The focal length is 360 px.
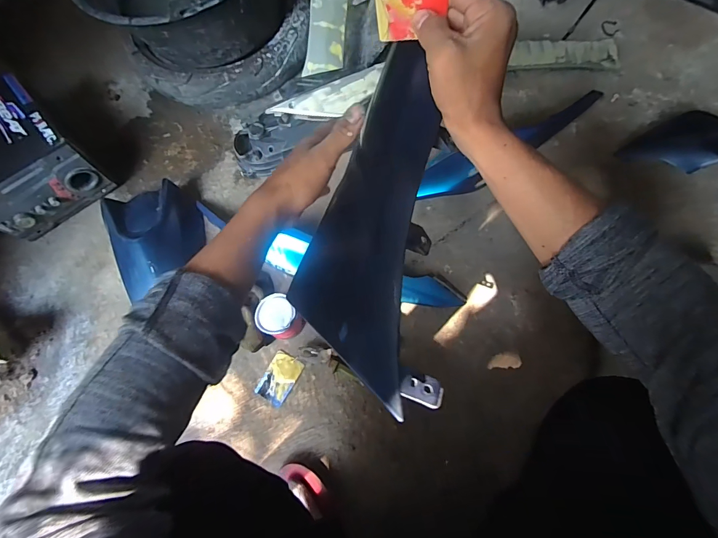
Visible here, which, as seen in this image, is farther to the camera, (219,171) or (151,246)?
(219,171)

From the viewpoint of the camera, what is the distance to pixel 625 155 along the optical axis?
747 mm

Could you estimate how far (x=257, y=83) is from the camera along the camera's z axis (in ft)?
2.769

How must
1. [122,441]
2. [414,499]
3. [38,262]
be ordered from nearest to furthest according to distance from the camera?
[122,441] → [414,499] → [38,262]

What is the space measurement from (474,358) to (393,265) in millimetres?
469

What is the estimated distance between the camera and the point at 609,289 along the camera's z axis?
0.265 metres

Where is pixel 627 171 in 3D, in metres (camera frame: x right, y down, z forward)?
(0.556, -0.201, 0.740)

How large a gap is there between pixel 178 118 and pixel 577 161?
937 mm

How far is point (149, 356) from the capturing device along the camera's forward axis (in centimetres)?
24.2

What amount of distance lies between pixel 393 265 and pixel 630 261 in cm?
16.9

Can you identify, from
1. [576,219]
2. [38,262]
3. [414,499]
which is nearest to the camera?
[576,219]

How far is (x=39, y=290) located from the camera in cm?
75.6

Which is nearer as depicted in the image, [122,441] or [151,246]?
[122,441]

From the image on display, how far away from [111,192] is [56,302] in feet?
0.854

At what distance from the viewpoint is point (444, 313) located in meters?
0.682

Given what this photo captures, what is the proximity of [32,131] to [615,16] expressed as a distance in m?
1.313

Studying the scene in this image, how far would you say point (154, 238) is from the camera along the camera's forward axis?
69.0 cm

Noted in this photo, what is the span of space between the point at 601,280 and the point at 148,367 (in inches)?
12.80

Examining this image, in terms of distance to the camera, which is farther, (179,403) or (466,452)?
(466,452)

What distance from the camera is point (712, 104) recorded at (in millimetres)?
787

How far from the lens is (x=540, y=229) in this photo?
0.294 meters

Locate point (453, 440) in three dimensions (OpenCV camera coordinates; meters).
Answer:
(0.160, 0.290, 0.602)

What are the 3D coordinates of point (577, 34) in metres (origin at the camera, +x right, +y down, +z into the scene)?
(0.544, -0.585, 0.894)
